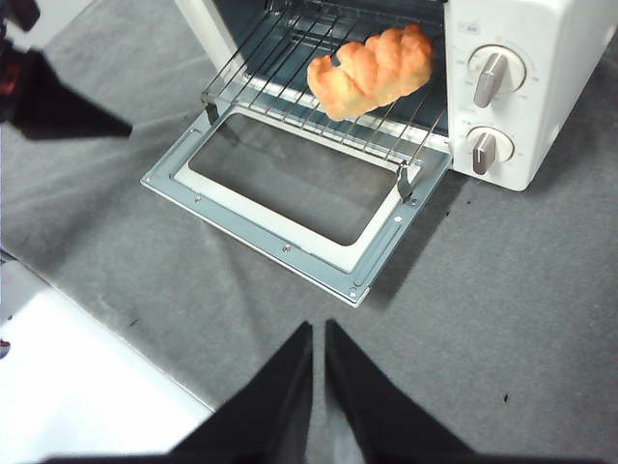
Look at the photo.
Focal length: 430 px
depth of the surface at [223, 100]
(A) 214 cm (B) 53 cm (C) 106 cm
(B) 53 cm
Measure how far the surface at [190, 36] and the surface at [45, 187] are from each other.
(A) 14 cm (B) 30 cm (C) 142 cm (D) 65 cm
(B) 30 cm
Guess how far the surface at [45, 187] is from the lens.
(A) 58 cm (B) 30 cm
(A) 58 cm
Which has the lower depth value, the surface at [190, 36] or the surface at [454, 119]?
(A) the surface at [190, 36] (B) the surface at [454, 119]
(B) the surface at [454, 119]
